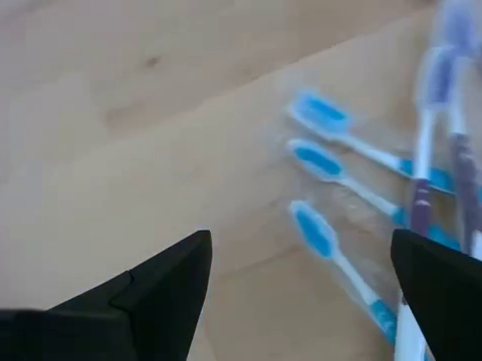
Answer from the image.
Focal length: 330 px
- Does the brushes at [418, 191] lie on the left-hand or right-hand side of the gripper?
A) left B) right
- B)
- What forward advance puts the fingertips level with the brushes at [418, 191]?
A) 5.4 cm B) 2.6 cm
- A)
